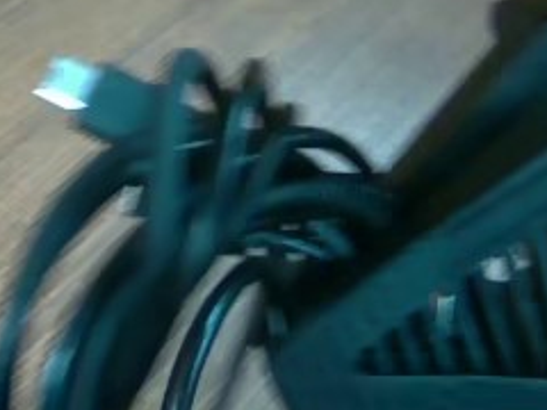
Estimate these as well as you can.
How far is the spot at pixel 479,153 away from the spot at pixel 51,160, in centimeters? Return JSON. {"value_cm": 23.1}
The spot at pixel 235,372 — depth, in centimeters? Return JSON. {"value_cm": 31.3}
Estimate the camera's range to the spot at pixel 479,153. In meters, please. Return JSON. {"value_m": 0.132}
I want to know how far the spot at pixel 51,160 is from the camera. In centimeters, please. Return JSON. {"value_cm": 32.0}
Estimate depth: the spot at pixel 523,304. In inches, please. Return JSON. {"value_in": 4.7}
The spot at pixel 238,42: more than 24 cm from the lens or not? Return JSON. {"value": true}
